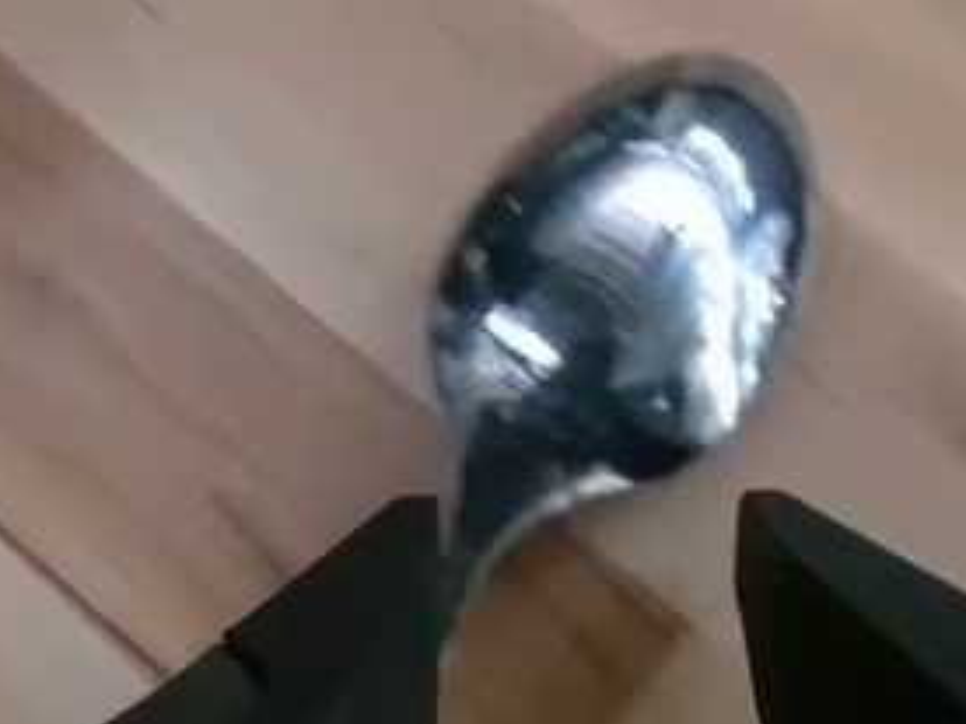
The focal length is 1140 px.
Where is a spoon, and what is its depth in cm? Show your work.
Location: (617, 288)
Opposite edges: (494, 187), (684, 464)
Size in the image = √((684 − 494)² + (464 − 187)²) = 336 px
Real size ≈ 3.5 cm
Depth = focal length × real size ÷ size in the image = 1140 × 3.5 ÷ 336 = 11.9 cm
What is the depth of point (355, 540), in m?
0.09
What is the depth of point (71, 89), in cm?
13.8
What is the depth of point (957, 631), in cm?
7.5
